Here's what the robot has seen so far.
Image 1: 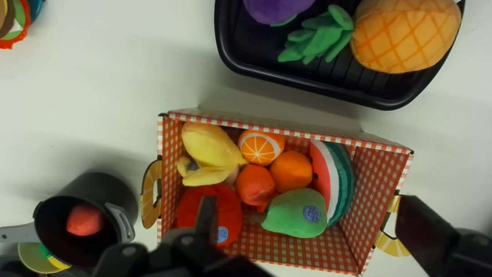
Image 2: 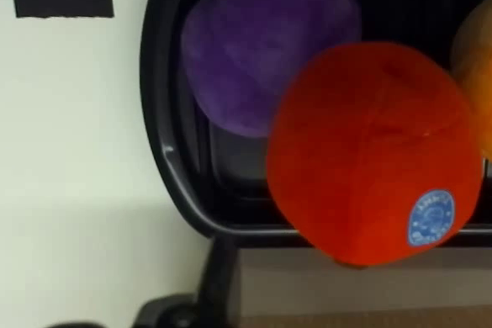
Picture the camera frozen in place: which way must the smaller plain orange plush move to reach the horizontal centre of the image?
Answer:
left
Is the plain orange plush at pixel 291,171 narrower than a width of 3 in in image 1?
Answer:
Yep.
